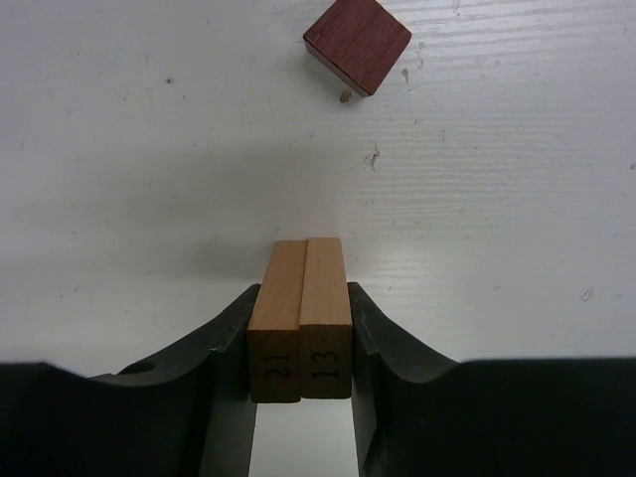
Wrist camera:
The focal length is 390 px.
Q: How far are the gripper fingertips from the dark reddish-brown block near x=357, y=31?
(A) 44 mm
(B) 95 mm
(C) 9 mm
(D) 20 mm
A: (B) 95 mm
